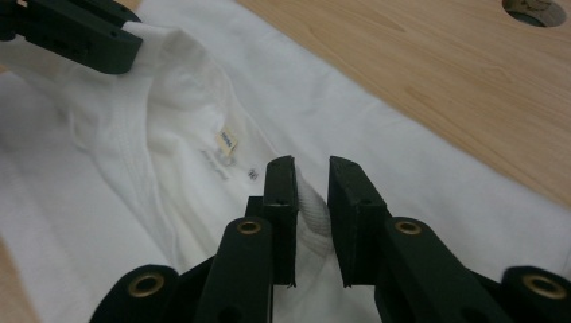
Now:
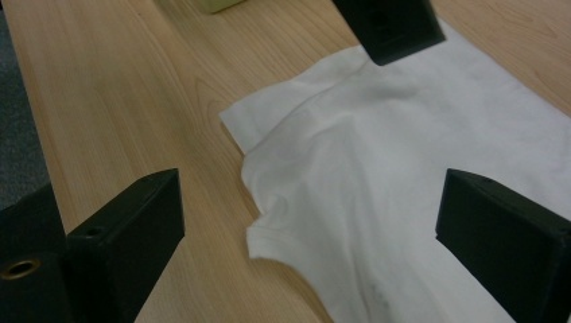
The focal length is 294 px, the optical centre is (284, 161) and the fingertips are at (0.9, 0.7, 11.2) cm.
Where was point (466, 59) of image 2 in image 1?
[225, 16]
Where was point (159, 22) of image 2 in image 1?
out of view
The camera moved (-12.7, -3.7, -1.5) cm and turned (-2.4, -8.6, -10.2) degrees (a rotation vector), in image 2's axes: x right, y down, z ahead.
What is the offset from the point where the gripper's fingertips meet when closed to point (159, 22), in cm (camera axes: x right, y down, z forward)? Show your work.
Same point in image 1: out of view, so can't triangulate
Estimated depth ≈ 28.5 cm
Right of the camera ≈ -12.3 cm
Down from the camera ≈ -13.6 cm
Offset = (right, down, depth) − fingertips = (-12.3, -13.6, 28.5) − (0.9, 0.7, 11.2) = (-13.2, -14.3, 17.3) cm
Would the fingertips close on that exact spot? no
